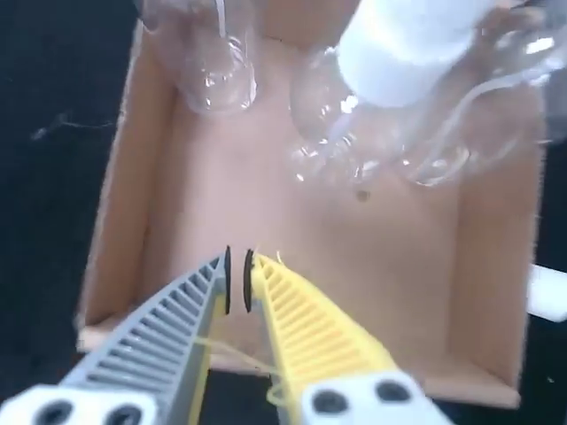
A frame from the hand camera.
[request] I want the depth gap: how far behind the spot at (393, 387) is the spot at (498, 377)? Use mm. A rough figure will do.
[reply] 74 millimeters
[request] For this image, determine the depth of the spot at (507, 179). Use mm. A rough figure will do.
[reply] 164 millimeters
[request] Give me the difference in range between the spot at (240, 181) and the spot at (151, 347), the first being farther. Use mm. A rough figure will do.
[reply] 105 millimeters
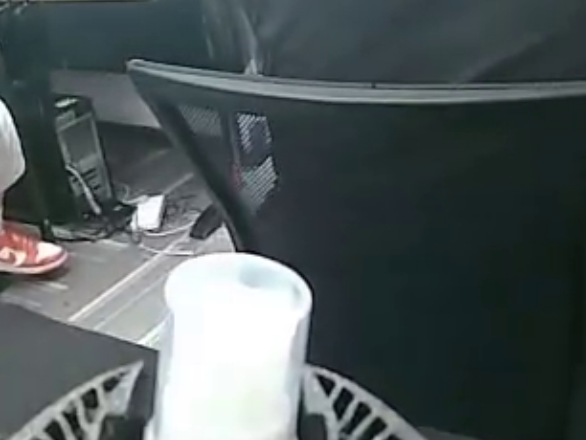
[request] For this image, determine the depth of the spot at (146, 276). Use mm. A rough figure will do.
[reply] 2137 millimeters
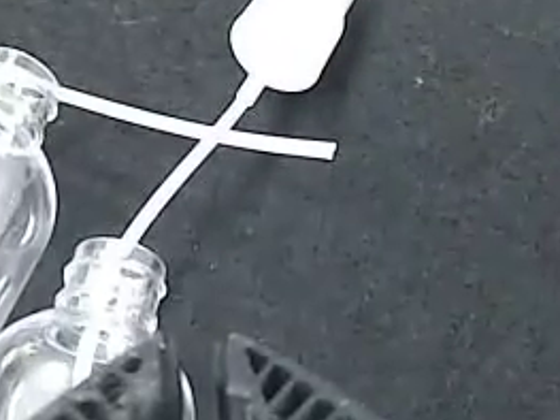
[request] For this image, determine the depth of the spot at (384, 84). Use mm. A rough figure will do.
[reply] 239 millimeters
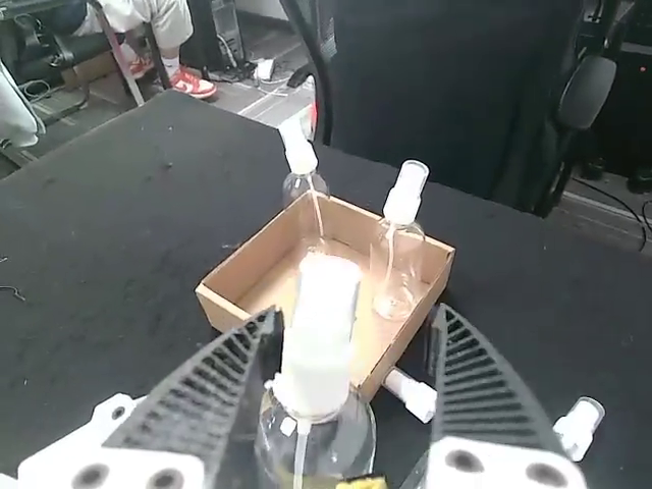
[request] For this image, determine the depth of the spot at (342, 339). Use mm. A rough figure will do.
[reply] 130 millimeters
